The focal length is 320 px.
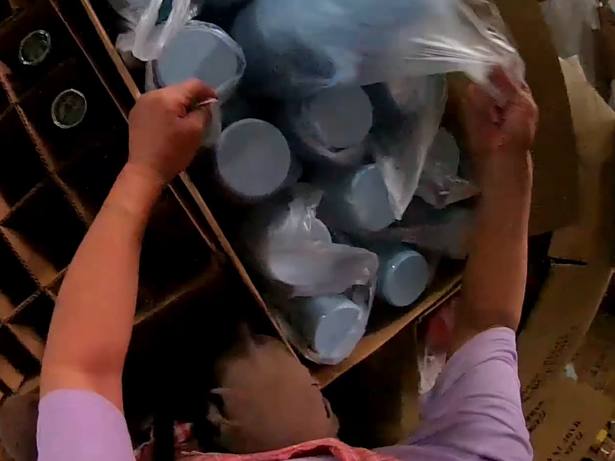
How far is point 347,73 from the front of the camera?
11.56 inches

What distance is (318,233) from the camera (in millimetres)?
385

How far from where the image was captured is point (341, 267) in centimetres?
39.6

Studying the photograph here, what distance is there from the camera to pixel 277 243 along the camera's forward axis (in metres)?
0.372

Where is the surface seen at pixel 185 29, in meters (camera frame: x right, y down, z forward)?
(-0.123, -0.225, 0.278)

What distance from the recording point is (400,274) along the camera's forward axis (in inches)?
18.84

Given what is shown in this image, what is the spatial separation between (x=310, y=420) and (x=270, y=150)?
28.7cm

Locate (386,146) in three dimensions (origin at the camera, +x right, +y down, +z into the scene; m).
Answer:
(0.112, -0.112, 0.412)

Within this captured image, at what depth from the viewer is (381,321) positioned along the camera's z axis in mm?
486

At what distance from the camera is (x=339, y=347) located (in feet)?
1.444

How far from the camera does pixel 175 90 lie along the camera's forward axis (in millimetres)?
244

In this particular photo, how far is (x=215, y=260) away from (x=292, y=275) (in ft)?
0.322

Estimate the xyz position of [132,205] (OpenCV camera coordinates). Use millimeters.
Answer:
(-149, -22, 240)

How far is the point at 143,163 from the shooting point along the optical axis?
0.242m

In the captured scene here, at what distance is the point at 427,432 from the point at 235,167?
1.132ft
